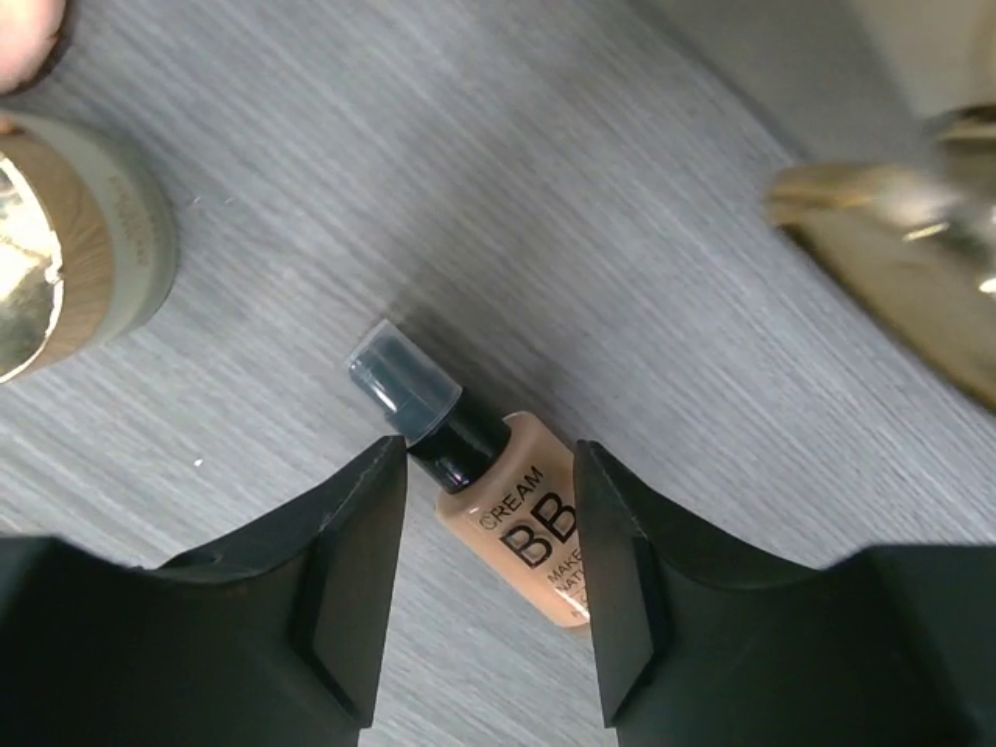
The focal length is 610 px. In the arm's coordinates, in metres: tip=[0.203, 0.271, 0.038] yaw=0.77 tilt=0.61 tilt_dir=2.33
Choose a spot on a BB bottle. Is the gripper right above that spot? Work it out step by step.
BB bottle: at (506, 522)
Spot straight below the gripper: (488, 446)
Error right in the picture ≈ 0.004 m
Error up in the picture ≈ -0.014 m
Picture right, in the arm's axes = (cos(yaw), sin(yaw)) = (cos(0.77), sin(0.77)) = (0.718, 0.696)
Picture up, in the arm's axes = (-sin(yaw), cos(yaw)) = (-0.696, 0.718)
Move = error right × picture right + error up × picture up = 0.004 × (0.718, 0.696) + (-0.014) × (-0.696, 0.718) = (0.013, -0.007) m
Target = tip + move = (0.203, 0.271) + (0.013, -0.007) = (0.216, 0.264) m
Length of the move = √(0.013² + (-0.007)²) = 0.015 m
Lined up (within 0.02 m)? 0.015 < 0.02, so yes
